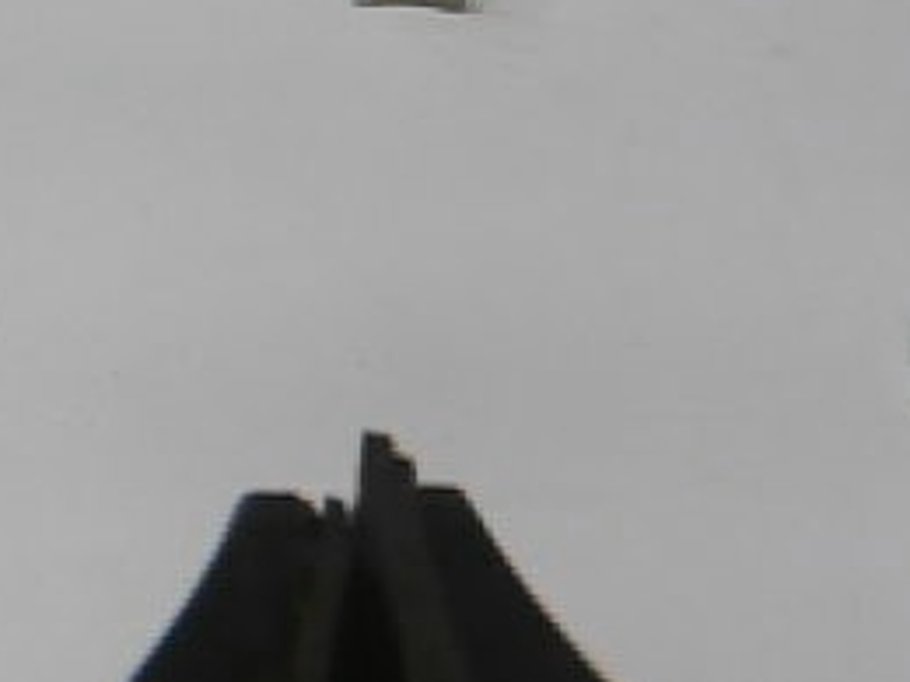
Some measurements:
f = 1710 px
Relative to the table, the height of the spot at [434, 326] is 0.000 metres.
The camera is 0.317 metres above the table.
